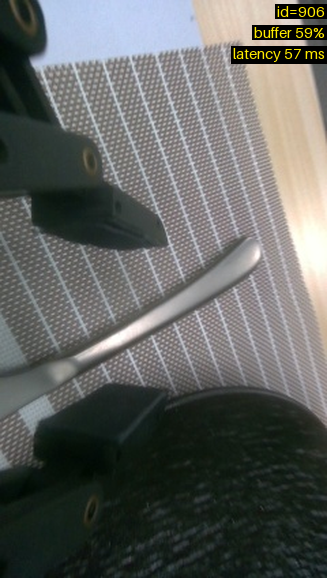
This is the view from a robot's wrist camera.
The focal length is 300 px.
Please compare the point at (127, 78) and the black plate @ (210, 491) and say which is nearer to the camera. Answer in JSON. {"answer": "point at (127, 78)"}
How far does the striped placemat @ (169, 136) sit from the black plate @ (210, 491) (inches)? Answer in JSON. {"answer_in": 6.6}
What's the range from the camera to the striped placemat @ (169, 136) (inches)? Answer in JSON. {"answer_in": 5.2}
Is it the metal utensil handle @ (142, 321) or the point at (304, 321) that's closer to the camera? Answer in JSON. {"answer": "metal utensil handle @ (142, 321)"}
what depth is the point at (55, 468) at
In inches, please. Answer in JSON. {"answer_in": 2.7}
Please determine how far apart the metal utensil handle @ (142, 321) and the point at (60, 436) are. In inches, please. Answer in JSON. {"answer_in": 2.6}
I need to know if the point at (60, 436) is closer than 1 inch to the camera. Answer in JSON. {"answer": false}
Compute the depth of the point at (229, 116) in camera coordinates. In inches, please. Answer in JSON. {"answer_in": 5.7}
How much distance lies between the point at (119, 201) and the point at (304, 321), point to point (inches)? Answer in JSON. {"answer_in": 5.7}
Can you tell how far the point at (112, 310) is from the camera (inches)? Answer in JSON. {"answer_in": 5.0}
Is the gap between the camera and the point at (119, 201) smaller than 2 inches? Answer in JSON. {"answer": false}
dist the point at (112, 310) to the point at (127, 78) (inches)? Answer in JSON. {"answer_in": 3.8}
